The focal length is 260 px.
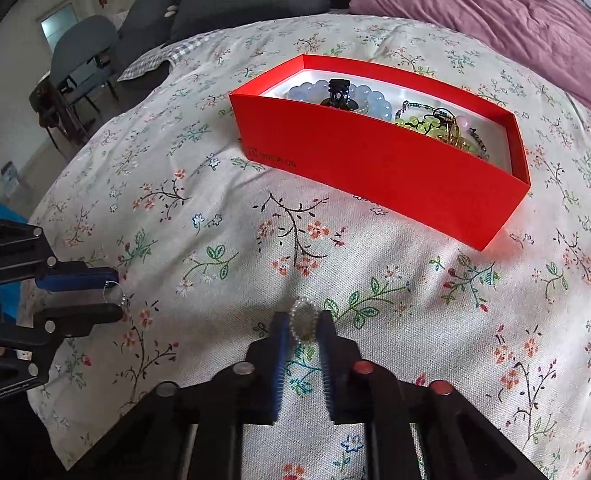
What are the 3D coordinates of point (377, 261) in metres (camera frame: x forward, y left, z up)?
(0.126, -0.042, -0.011)

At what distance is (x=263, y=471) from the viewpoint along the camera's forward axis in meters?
0.08

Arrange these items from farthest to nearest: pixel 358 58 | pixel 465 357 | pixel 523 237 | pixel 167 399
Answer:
pixel 358 58, pixel 523 237, pixel 465 357, pixel 167 399

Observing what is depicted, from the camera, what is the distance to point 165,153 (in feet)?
0.69

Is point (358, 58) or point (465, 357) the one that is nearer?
point (465, 357)

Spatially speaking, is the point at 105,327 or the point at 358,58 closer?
the point at 105,327

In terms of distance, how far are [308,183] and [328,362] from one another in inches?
4.42

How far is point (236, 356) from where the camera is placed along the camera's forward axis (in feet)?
0.36

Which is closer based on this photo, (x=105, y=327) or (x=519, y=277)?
(x=519, y=277)

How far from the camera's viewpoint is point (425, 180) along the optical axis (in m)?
0.12

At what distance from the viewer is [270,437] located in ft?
0.29

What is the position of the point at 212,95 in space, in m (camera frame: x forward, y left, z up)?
(0.270, 0.104, 0.180)

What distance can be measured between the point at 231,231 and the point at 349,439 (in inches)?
5.06

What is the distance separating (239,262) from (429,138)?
116 mm

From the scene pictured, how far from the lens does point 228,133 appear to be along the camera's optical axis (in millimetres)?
205

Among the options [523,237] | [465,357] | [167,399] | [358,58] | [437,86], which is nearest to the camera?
[167,399]

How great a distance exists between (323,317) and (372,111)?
12.8 centimetres

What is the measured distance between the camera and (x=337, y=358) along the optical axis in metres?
0.08

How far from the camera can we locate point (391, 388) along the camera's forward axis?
0.06 metres

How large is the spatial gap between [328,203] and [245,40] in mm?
489

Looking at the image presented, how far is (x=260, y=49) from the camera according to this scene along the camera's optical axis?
367 mm

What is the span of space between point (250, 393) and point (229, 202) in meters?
0.12

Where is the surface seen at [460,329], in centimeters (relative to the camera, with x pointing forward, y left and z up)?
(9.9, -7.9, -4.2)
